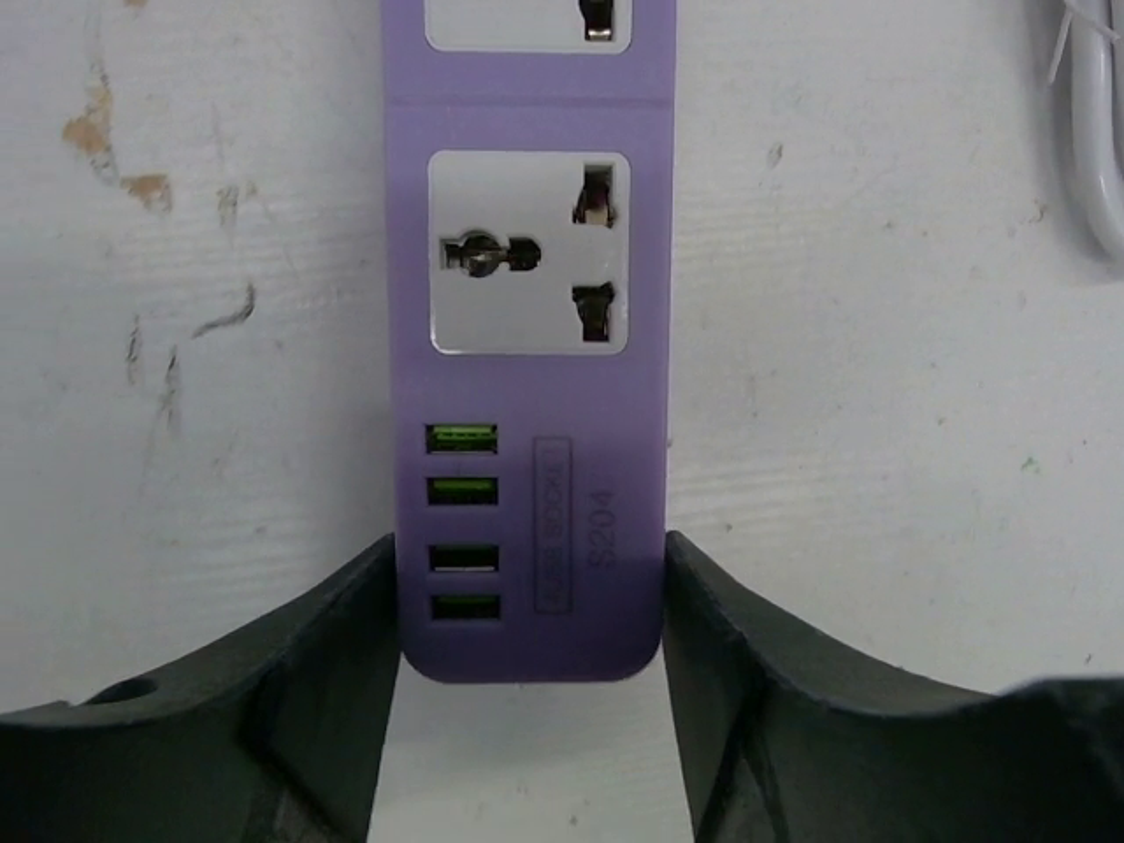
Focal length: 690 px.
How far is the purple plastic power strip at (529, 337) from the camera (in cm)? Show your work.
Actual size ≈ 11.1 cm
Edges: (529, 55), (529, 680)
Apparent size = 680 − 55 = 625 px
Distance from the camera = focal length × actual size / apparent size = 690 × 11.1 / 625 = 12.3 cm
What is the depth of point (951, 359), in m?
0.18
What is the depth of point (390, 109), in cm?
11.3
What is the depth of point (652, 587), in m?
0.13
